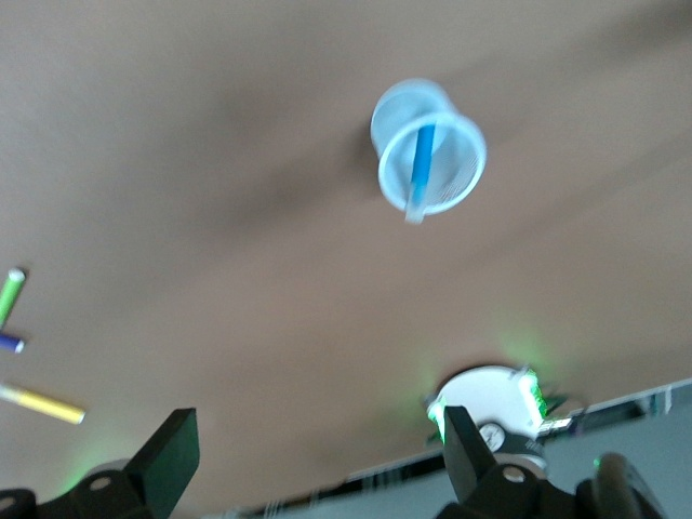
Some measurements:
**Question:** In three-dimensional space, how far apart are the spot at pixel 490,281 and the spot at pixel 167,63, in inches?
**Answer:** 17.9 inches

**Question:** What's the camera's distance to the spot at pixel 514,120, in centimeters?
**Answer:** 42.8 centimeters

